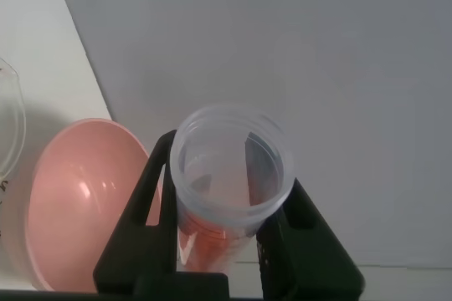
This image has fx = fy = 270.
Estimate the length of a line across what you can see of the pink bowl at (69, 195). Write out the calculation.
True size ≈ 12.7 cm
Opposite edges: (34, 284), (99, 120)
Size in the image = sqrt((99 - 34)^2 + (284 - 120)^2) = 176 px
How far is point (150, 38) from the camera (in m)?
0.291
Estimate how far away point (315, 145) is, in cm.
27.9
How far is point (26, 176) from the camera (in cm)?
17.3
